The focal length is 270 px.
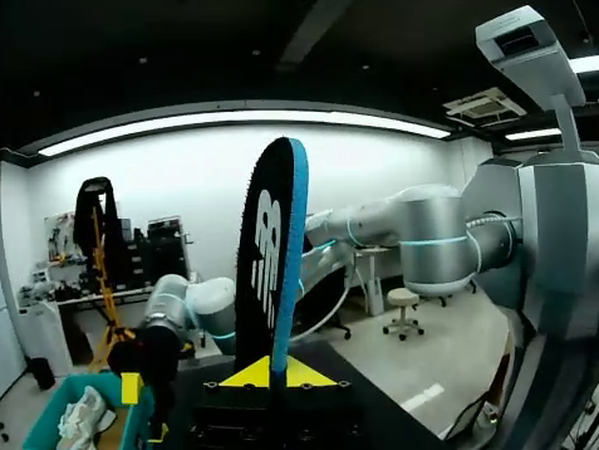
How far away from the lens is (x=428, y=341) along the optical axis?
2.160 m

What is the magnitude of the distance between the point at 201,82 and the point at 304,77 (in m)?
1.292

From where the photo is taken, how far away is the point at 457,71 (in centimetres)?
282.1

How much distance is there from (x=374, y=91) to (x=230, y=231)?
2851 millimetres

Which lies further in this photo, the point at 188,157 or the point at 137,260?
the point at 188,157

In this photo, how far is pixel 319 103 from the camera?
3153 millimetres

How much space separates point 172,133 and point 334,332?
299.5 centimetres

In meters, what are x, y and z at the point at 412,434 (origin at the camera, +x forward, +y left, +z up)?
(0.439, -0.281, -0.478)

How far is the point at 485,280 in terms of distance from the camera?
0.536 m

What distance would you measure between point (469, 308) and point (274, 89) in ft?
11.708

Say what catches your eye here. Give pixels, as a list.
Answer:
- insole [271,250]

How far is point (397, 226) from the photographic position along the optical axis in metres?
0.431

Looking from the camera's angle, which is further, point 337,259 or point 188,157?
point 188,157

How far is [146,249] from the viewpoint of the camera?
239.4 centimetres

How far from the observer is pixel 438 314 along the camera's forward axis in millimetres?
2676

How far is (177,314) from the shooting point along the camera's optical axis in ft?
1.402

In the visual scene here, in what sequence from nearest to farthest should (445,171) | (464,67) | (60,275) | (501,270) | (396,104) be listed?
(501,270) → (60,275) → (464,67) → (396,104) → (445,171)

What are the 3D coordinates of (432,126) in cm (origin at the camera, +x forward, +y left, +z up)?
(384.6, -222.7, 169.6)
